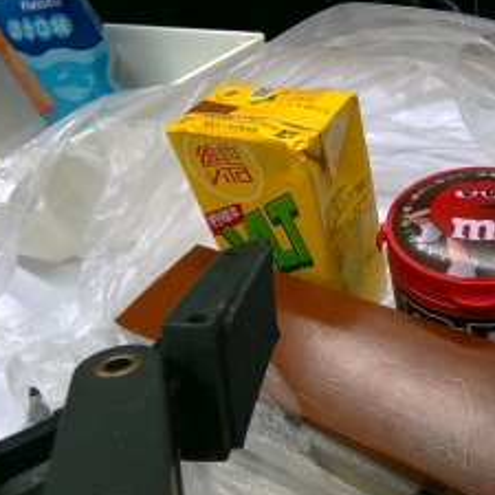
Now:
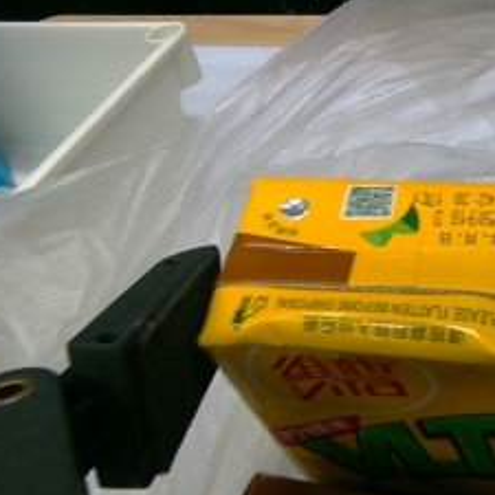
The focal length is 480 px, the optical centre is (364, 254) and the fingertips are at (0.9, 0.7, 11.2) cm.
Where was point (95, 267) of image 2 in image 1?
[157, 141]
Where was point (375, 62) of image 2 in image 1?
[341, 55]
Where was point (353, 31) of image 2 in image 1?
[323, 33]
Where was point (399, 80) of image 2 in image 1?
[359, 71]
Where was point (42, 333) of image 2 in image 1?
[122, 167]
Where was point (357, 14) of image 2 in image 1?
[324, 22]
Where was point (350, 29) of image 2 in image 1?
[322, 31]
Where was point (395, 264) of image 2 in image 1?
[253, 109]
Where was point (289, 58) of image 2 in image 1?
[280, 42]
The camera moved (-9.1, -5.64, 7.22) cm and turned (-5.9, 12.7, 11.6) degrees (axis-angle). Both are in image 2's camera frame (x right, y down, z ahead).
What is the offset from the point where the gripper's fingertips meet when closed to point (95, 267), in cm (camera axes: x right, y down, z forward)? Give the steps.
Match in image 1: (157, 141)
Lens distortion: small
With the camera's turn undone = (157, 141) rotated by (5.9, -12.7, -11.6) degrees = (-22, 131)
Shift in y = 131 - 267 = -136 px
Pixels from centre = 131 - 254 = -123 px
Depth = (focal length · move down - pixels from centre · move ahead) / shift = (480 · (-5.64) - (-123) · 7.22) / (-136) = (-2707.2 - (-888.06)) / (-136) = -1819.14 / (-136) = 13.4 cm
Right of the camera = (x - centre x) · depth / focal length = (95 - 364) · 13.4 / 480 = -7.5 cm
Down from the camera = (y - centre y) · depth / focal length = (267 - 254) · 13.4 / 480 = 0.4 cm
From the fingertips = (right, down, depth) - fingertips = (-7.5, 0.4, 13.4) - (0.9, 0.7, 11.2) = (-8.4, -0.3, 2.2) cm
Between the fingers? no
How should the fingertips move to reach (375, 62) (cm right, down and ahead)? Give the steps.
Match in image 1: (341, 55)
Lens distortion: small
With the camera's turn undone = (341, 55) rotated by (5.9, -12.7, -11.6) degrees = (178, 4)
Shift in x = 178 - 375 = -197 px
Pixels from centre = 178 - 364 = -186 px
Depth = (focal length · move right - pixels from centre · move ahead) / shift = (480 · (-9.1) - (-186) · 7.22) / (-197) = (-4368 - (-1342.92)) / (-197) = -3025.08 / (-197) = 15.4 cm
Right of the camera = (x - centre x) · depth / focal length = (375 - 364) · 15.4 / 480 = 0.4 cm
Down from the camera = (y - centre y) · depth / focal length = (62 - 254) · 15.4 / 480 = -6.2 cm
From the fingertips = (right, down, depth) - fingertips = (0.4, -6.2, 15.4) - (0.9, 0.7, 11.2) = (-0.5, -6.9, 4.2) cm
Between the fingers? no
